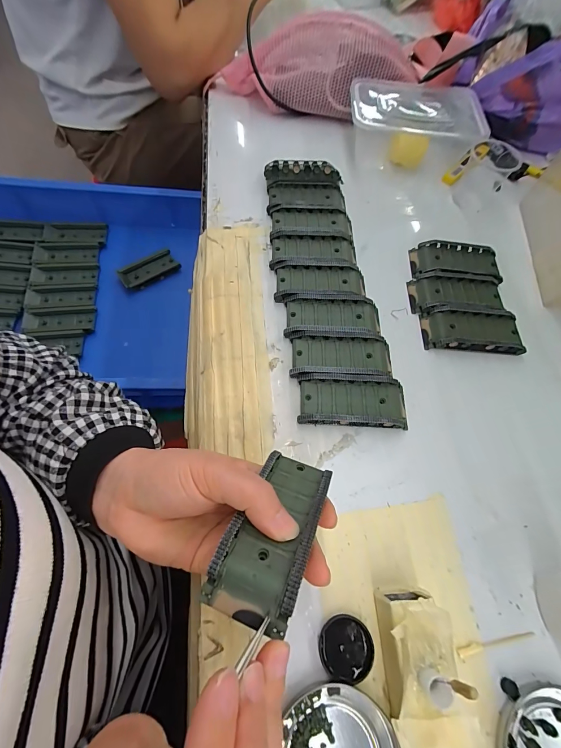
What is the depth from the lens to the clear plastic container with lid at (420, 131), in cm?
42.7
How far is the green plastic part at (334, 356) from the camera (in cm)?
30.0
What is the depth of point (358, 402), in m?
0.272
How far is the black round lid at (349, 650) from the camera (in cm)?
21.3
